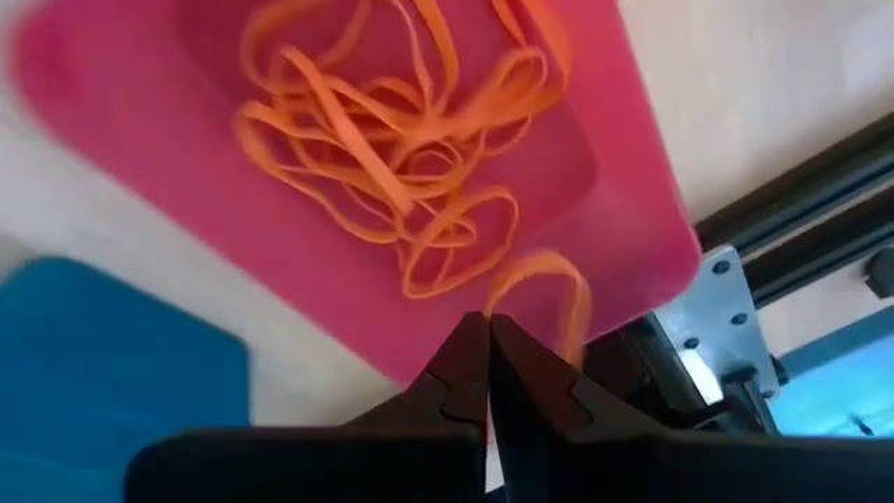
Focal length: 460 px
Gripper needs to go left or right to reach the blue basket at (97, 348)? Left, as far as I can tell.
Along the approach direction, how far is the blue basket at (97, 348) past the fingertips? 6.1cm from the fingertips.
